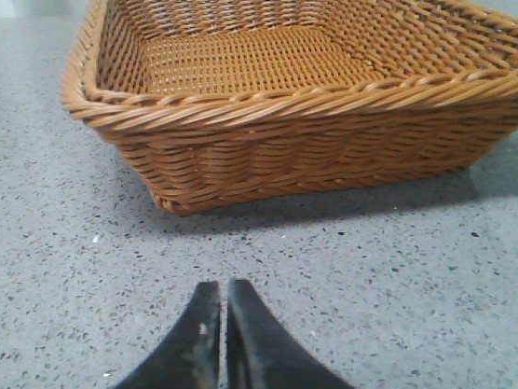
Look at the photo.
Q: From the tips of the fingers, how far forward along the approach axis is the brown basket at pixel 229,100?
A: 7.4 centimetres
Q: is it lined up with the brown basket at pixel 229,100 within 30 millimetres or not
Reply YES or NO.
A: NO
